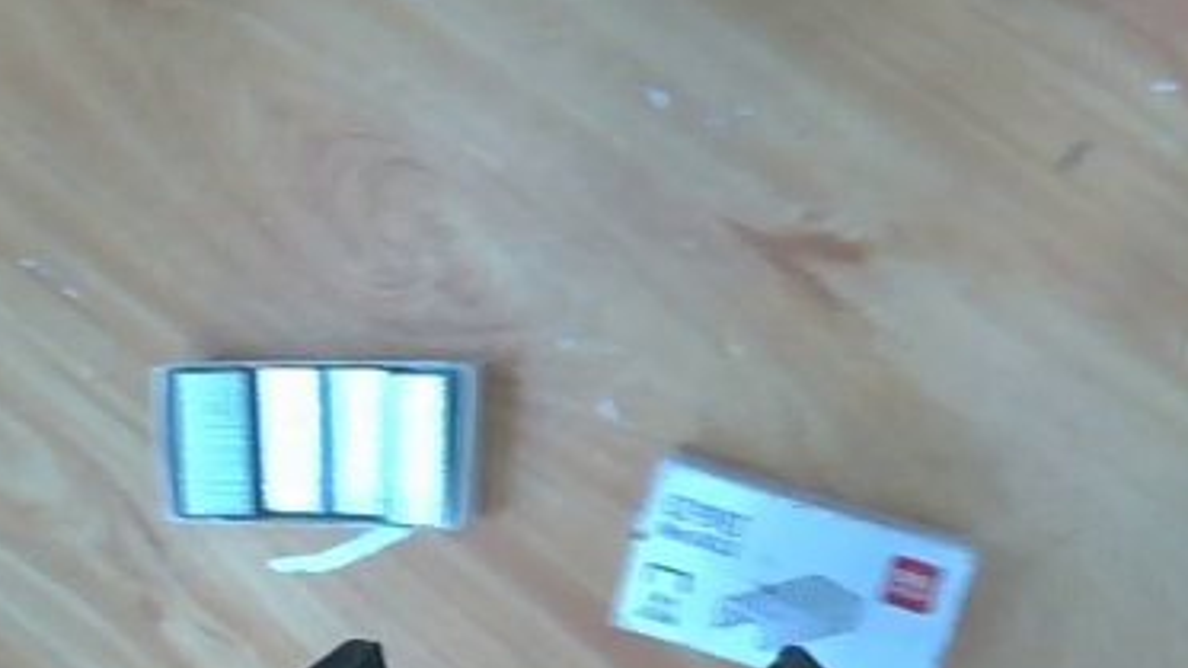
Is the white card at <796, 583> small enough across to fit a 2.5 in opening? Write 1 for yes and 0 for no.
1

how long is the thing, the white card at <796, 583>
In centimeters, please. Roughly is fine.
Along its longest axis, the white card at <796, 583> measures 6 cm.

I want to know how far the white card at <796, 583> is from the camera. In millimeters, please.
In camera coordinates, the white card at <796, 583> has a depth of 230 mm.

